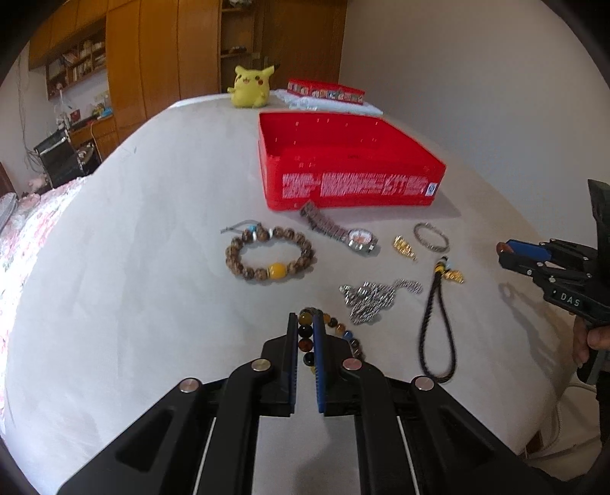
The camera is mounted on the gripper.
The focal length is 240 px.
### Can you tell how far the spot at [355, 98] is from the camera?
73.8 centimeters

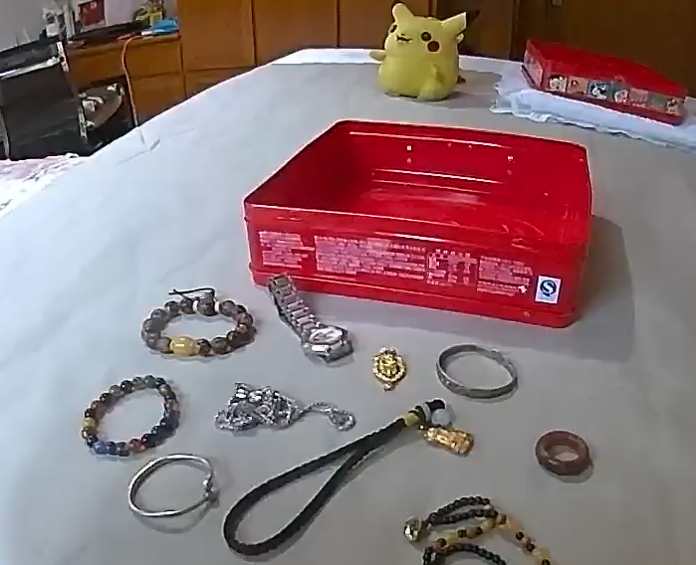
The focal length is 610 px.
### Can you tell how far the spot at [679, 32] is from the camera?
245.8 centimeters

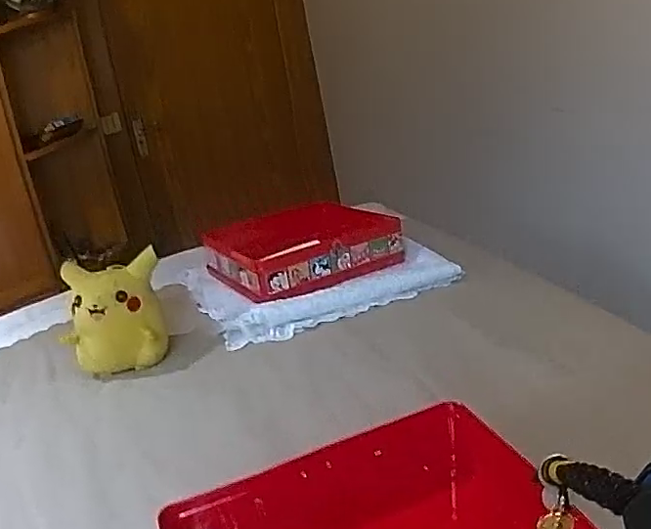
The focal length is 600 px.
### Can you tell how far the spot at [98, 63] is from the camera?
241.8 centimeters

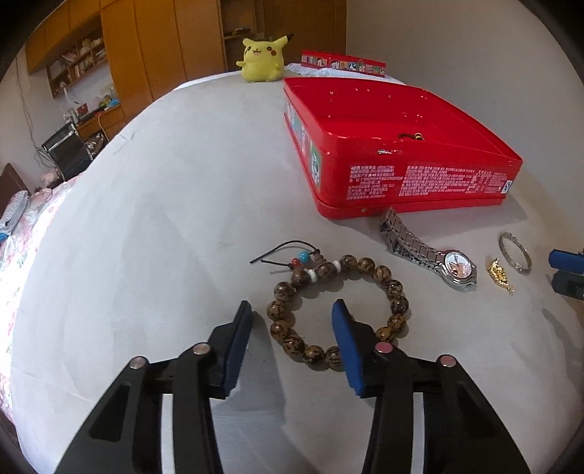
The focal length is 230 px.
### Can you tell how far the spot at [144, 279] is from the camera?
13.8 centimeters

